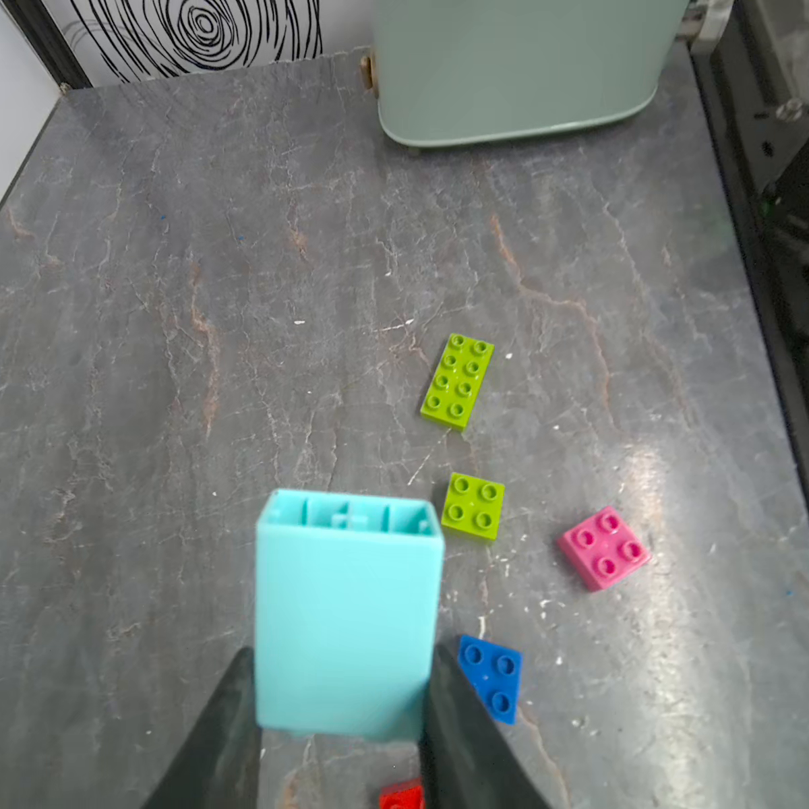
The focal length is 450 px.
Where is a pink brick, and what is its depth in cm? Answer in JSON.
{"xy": [602, 546], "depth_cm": 24.8}
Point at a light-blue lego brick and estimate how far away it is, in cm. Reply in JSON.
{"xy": [350, 551], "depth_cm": 7.7}
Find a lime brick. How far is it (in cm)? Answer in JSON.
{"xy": [467, 355], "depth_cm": 32.0}
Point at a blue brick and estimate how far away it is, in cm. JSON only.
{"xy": [489, 664], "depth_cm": 23.6}
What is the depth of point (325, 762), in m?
0.248
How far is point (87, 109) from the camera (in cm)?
56.6
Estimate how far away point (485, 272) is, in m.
0.358
